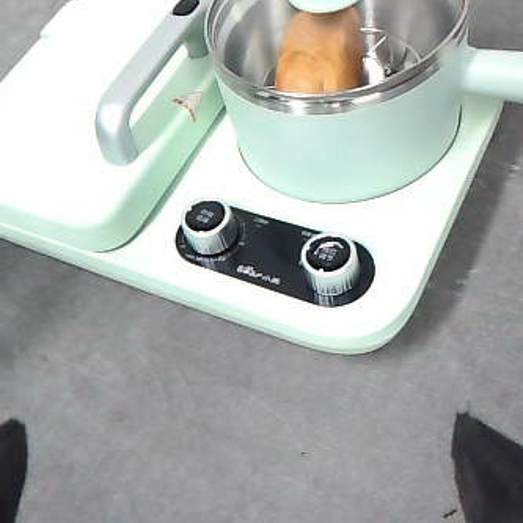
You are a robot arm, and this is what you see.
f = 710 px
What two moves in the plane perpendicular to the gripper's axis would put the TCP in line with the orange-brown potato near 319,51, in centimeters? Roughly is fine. right by 5cm and up by 4cm
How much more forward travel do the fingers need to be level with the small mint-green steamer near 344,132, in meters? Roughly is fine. around 0.30m
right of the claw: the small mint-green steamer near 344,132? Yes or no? yes
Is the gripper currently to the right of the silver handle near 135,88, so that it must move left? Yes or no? yes
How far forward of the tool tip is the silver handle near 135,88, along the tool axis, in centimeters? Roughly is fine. around 36cm
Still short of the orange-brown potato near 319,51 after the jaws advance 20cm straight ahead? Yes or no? yes
